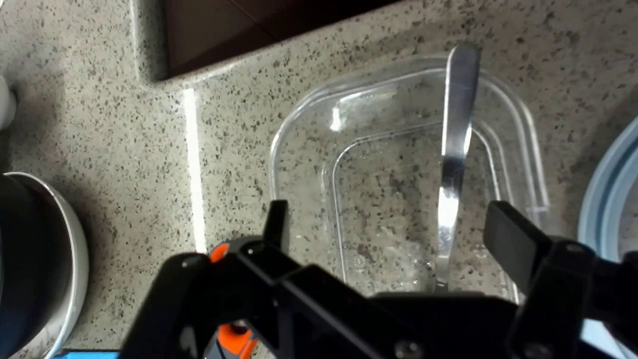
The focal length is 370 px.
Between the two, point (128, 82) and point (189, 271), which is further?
point (128, 82)

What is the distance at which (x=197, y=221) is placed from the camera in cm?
29.4

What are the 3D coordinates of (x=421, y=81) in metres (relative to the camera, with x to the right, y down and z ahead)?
(0.063, -0.062, 0.230)

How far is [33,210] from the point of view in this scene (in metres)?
0.301

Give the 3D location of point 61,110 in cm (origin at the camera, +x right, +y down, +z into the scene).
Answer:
(-26.1, -7.0, 36.7)

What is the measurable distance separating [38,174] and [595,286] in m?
0.458

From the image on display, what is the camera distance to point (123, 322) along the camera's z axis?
1.046ft

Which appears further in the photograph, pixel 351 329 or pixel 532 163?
pixel 532 163

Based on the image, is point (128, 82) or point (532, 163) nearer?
point (532, 163)

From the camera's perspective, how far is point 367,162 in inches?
9.40

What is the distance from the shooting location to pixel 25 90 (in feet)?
1.282

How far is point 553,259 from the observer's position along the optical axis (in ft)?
0.364

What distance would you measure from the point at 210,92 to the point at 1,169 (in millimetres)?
281

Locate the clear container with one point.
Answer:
[309, 130]

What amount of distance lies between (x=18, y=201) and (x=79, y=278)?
79 mm

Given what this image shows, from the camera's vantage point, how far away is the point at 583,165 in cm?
19.4

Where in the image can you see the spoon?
[452, 164]

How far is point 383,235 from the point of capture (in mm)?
231

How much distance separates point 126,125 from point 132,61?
0.194ft
